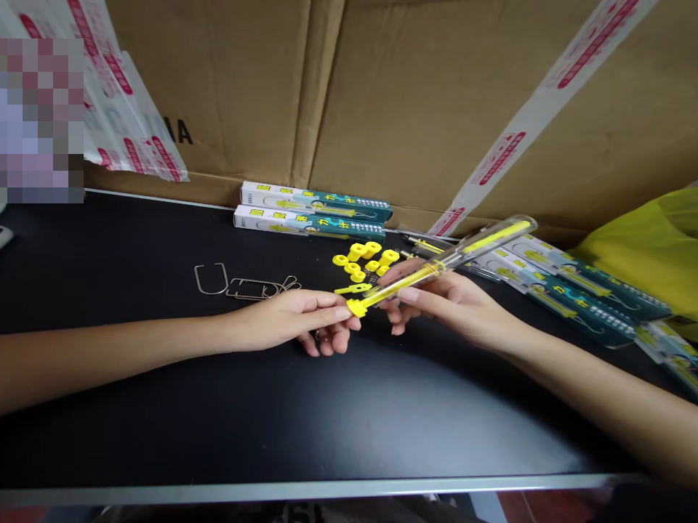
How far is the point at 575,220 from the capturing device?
1.497ft

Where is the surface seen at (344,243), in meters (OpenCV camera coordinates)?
(-0.009, -0.036, 0.368)

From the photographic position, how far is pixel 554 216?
0.445 m

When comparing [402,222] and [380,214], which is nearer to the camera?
[380,214]

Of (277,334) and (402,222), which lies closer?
(277,334)

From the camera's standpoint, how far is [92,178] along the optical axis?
297 mm

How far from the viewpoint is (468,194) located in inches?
15.41

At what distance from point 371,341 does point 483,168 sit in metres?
0.336

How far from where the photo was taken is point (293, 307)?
0.629 feet

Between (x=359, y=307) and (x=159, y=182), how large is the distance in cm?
36.8

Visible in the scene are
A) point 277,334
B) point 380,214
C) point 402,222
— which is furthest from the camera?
point 402,222

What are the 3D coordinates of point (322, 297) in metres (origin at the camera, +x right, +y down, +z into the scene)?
(-0.025, 0.043, 0.211)

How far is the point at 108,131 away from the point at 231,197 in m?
0.160

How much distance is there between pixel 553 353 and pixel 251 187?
388 mm

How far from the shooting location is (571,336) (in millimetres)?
373

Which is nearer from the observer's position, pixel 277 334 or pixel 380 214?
pixel 277 334

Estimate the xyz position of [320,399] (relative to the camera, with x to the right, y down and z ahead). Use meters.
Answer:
(-0.033, 0.208, 0.260)

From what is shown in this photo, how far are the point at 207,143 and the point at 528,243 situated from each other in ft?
1.612

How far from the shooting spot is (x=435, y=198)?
1.293 feet

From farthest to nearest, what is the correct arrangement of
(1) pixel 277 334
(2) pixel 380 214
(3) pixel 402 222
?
(3) pixel 402 222 > (2) pixel 380 214 > (1) pixel 277 334

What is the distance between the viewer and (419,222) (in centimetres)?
43.4

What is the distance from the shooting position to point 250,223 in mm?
326

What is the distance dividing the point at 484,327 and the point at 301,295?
0.145 metres
